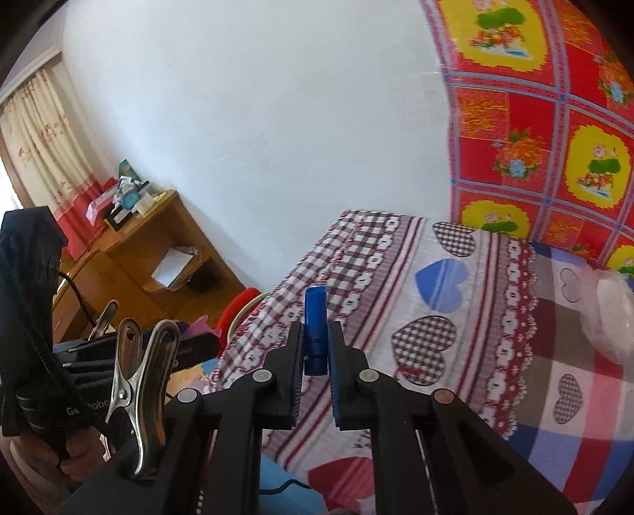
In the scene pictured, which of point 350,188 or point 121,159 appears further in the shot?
point 121,159

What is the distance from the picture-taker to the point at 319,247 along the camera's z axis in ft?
1.317

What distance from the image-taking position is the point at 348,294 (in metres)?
0.316

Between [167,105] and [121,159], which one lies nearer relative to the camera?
[167,105]

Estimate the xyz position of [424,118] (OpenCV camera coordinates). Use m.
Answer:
(0.137, -0.188, 0.248)

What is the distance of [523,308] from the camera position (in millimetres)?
213

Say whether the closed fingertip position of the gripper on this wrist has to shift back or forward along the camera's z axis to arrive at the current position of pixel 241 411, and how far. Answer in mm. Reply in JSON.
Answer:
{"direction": "back", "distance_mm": 71}

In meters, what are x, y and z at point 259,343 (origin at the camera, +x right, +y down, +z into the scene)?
(-0.076, 0.101, 0.303)

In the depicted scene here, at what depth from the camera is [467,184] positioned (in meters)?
0.276

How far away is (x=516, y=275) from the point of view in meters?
0.244

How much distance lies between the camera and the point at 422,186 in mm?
332

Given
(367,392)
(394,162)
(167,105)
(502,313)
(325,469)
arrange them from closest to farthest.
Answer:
(367,392)
(325,469)
(502,313)
(394,162)
(167,105)

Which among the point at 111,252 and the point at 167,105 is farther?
the point at 111,252

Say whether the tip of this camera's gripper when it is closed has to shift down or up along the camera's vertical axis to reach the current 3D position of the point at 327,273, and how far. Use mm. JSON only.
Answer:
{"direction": "up", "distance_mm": 26}

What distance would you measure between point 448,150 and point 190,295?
5.359ft

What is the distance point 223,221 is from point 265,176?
0.390 m

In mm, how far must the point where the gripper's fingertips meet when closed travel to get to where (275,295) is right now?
239

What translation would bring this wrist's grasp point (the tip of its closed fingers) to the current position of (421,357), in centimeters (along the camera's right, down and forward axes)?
(10.9, 6.1, 10.1)

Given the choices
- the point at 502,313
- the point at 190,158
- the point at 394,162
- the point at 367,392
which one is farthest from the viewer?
the point at 190,158

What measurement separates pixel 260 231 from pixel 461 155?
60.4 centimetres

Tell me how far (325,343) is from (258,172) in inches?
19.60

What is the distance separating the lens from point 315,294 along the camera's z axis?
0.128m

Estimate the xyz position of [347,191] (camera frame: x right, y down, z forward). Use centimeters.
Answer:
(5.4, -13.4, 42.6)

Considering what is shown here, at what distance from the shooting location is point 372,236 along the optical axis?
38.0 cm

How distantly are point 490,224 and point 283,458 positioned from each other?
409mm

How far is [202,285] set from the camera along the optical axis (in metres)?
1.514

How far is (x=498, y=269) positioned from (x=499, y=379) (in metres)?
0.151
